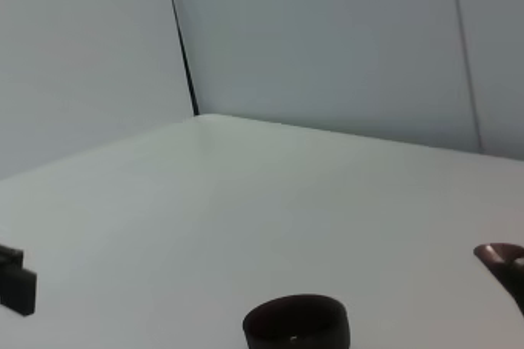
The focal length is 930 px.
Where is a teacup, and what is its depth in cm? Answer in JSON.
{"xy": [298, 334], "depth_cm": 47.3}
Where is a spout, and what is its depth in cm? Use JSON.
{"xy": [512, 263], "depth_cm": 29.9}
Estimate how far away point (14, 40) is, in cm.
95.9
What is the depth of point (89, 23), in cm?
99.5
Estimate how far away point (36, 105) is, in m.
0.978
